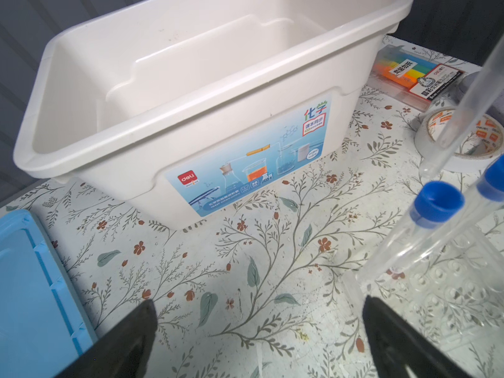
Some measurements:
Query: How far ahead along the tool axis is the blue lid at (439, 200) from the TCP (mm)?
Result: 19mm
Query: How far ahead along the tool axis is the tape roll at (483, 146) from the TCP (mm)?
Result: 214mm
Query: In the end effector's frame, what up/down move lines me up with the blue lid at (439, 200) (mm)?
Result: up 42mm
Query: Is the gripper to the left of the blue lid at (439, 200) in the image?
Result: yes
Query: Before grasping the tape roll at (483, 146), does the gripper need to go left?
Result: no
